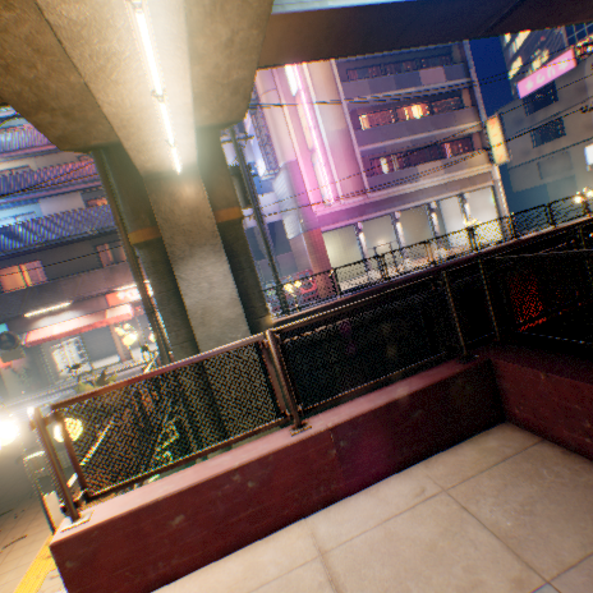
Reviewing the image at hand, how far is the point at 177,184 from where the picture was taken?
39.4ft

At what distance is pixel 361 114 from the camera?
28.2m

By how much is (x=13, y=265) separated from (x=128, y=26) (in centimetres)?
2283

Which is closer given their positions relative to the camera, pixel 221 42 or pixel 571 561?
pixel 571 561

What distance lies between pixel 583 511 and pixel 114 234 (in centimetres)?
2542

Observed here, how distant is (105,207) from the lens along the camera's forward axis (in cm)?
2421

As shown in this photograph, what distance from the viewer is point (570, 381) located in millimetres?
4078

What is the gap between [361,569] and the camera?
12.6ft

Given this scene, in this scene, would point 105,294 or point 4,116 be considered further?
point 4,116

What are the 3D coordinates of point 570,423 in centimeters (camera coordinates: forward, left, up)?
(426, -306, -141)

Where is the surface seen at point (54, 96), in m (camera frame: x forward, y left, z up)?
(7.60, 4.17, 3.51)

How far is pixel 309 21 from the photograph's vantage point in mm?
8563

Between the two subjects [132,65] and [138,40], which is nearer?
[138,40]

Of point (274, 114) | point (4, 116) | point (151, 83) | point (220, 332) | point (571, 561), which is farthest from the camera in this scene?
point (4, 116)

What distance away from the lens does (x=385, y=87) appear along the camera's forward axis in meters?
27.0

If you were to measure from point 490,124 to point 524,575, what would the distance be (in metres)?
30.9

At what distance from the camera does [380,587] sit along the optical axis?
11.7 ft

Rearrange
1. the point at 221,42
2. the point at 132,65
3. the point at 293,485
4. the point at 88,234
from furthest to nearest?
the point at 88,234
the point at 221,42
the point at 132,65
the point at 293,485

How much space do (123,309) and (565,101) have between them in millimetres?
37362

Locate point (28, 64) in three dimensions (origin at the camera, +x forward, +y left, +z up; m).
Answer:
(6.52, 3.94, 3.47)

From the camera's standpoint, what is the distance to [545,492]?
12.9 feet

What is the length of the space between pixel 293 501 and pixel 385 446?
1279 mm

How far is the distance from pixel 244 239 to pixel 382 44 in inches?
262
